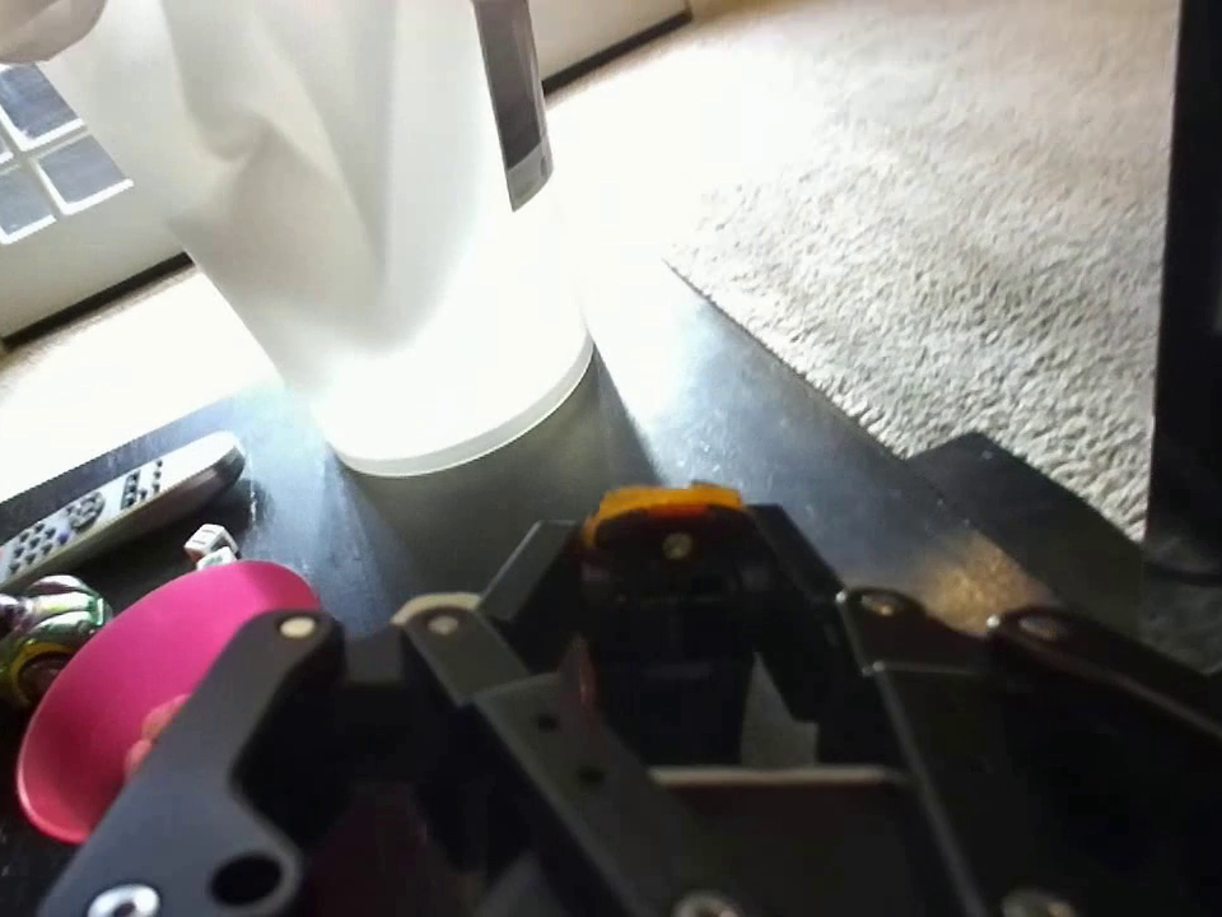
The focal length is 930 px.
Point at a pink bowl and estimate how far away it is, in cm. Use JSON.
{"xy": [140, 664], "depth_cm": 38.5}
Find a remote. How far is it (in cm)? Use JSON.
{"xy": [147, 498], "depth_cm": 51.1}
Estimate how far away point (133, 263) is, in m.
2.780
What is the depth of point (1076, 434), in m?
0.927
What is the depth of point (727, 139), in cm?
186.1
